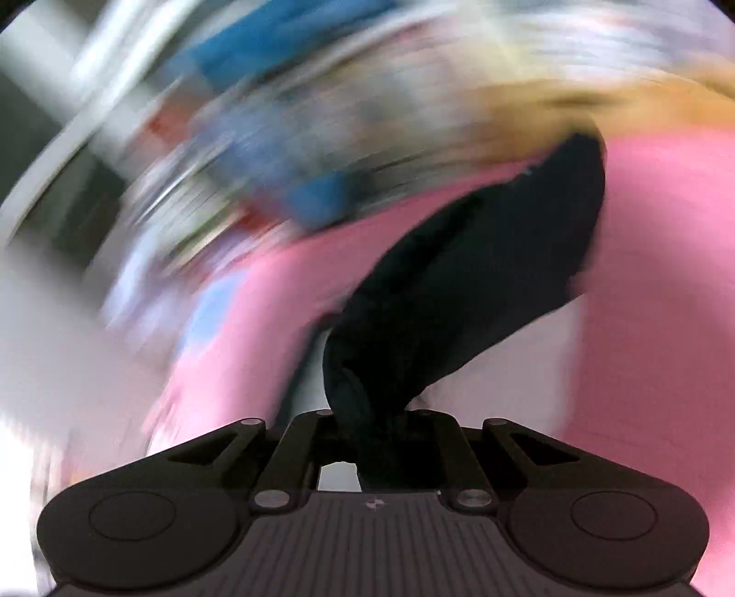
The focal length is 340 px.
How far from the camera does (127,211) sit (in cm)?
61.8

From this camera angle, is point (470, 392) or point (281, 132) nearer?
point (470, 392)

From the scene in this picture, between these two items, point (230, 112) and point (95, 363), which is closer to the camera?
point (230, 112)

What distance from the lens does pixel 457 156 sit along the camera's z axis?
411mm

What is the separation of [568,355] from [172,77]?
1.908ft

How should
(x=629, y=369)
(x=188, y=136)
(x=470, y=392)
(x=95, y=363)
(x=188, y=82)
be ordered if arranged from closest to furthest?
(x=629, y=369) < (x=470, y=392) < (x=188, y=82) < (x=188, y=136) < (x=95, y=363)

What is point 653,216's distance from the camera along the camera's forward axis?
0.798 ft

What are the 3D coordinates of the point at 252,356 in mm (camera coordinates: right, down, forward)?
(-182, 60, 487)

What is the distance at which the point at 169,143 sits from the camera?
439 millimetres

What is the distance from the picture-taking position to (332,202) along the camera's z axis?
0.466m

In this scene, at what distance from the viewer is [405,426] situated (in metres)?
0.093

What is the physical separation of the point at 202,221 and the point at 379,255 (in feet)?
0.990

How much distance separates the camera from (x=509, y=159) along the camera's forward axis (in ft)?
1.245

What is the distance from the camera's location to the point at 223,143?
1.405 ft

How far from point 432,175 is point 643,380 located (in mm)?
367

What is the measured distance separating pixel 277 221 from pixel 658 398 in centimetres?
57.0

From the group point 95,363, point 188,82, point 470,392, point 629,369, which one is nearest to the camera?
point 629,369

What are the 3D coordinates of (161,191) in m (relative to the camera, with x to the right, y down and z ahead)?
(-0.376, -0.219, 0.493)

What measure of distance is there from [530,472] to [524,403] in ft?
0.691

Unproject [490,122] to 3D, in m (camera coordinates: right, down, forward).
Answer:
(0.139, -0.232, 0.350)

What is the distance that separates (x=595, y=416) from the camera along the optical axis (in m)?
0.210

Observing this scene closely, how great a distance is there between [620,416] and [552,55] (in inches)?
15.55
